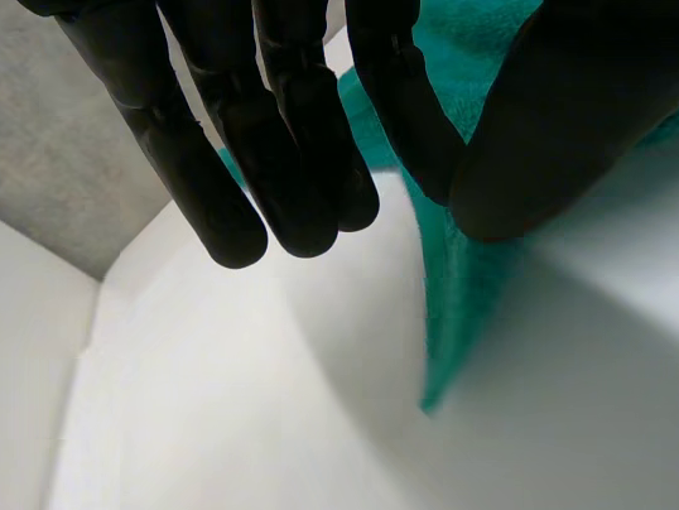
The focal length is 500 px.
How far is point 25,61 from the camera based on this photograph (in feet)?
1.582

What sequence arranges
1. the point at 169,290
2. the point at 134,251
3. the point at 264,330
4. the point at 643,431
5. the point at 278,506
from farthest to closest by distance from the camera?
the point at 134,251 → the point at 169,290 → the point at 264,330 → the point at 278,506 → the point at 643,431

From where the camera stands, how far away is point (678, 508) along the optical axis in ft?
0.334

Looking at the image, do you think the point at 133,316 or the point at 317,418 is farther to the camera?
the point at 133,316

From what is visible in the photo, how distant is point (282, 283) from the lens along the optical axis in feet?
0.894

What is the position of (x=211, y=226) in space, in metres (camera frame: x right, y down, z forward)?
(-0.030, -0.007, 0.118)

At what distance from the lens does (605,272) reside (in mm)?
144

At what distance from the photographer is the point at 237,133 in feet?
0.400

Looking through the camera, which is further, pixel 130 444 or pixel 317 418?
pixel 130 444

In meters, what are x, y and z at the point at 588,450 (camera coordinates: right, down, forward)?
(0.062, 0.049, 0.120)

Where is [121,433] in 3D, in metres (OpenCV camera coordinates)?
(-0.126, 0.104, 0.291)

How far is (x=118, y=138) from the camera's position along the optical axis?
533 mm

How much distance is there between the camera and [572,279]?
150mm

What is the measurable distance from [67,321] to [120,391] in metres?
0.173

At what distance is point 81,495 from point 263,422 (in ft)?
0.470

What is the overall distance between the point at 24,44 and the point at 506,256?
0.506 m

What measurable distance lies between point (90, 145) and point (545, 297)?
0.512 metres

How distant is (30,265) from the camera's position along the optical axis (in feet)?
1.624

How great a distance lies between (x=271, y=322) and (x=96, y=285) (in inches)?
15.01

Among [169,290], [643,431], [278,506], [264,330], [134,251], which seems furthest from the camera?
[134,251]

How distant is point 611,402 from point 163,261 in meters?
0.393

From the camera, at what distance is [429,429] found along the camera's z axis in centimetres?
15.4

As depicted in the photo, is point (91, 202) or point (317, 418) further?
point (91, 202)
